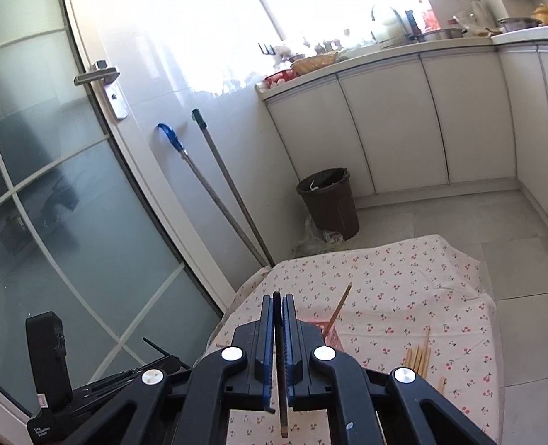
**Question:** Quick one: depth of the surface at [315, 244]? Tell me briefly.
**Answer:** The depth is 116.6 centimeters.

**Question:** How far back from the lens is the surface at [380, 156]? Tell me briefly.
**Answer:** It's roughly 114.5 centimeters from the lens.

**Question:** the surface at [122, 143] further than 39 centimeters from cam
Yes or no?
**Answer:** yes

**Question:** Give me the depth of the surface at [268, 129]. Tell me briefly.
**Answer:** Its depth is about 123.7 centimeters.

